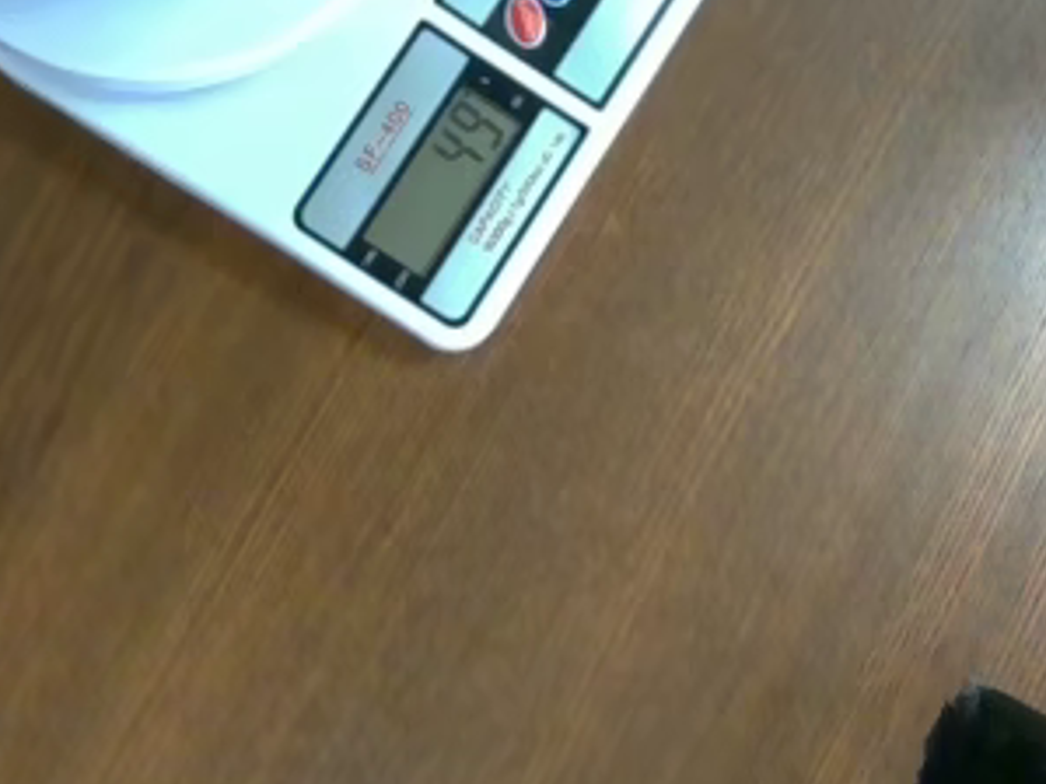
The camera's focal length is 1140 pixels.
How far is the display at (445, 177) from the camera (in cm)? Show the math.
True span ≈ 5.1 cm
Opposite edges: (392, 260), (491, 107)
Span in the image = √((491 - 392)² + (260 - 107)²) = 182 px
Distance = focal length × true span / span in the image = 1140 × 5.1 / 182 = 31.9 cm
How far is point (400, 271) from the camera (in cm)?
30.9
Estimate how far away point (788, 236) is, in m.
0.328
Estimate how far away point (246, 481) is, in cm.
32.1
